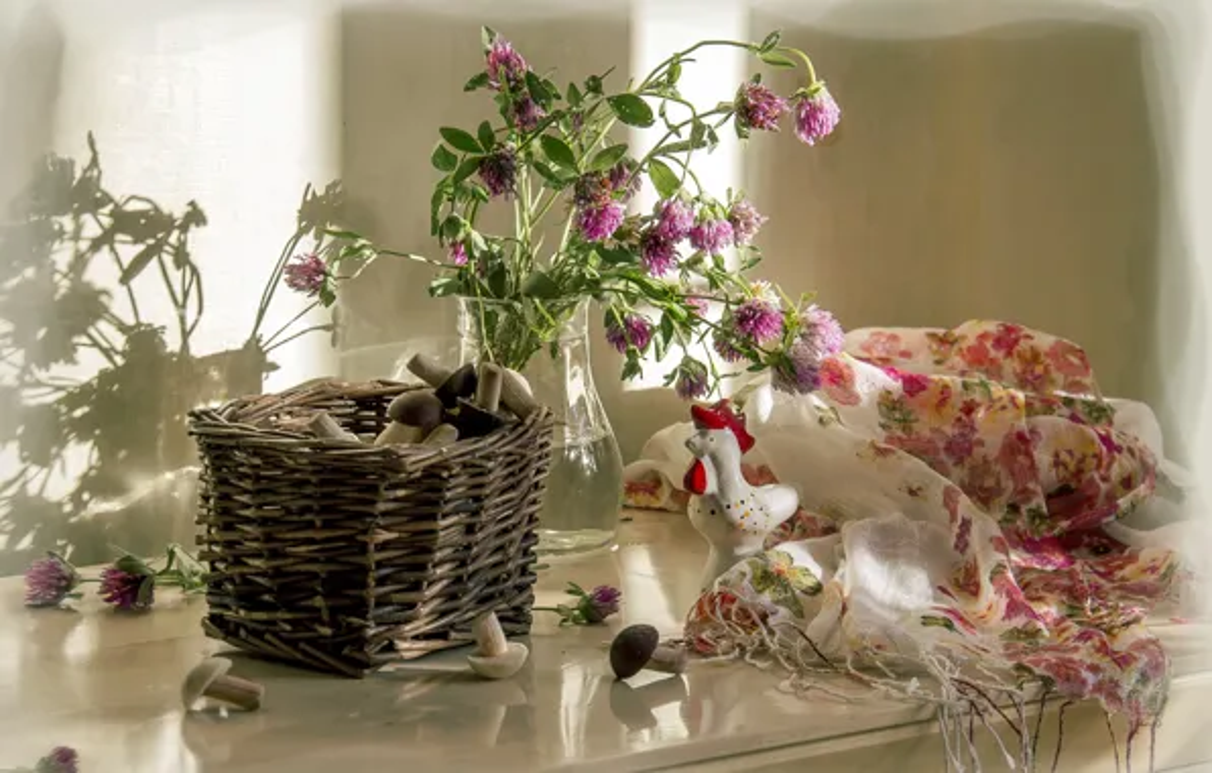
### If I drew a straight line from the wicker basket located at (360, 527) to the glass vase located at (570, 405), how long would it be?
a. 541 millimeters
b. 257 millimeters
b

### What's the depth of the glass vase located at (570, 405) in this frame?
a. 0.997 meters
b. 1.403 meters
b

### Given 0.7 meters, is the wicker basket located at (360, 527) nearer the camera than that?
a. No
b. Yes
a

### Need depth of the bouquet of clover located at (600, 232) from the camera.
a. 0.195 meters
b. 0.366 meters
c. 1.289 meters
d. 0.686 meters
c

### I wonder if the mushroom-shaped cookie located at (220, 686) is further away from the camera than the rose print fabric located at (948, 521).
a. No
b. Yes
a

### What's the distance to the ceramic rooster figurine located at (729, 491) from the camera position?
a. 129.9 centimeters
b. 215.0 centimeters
a

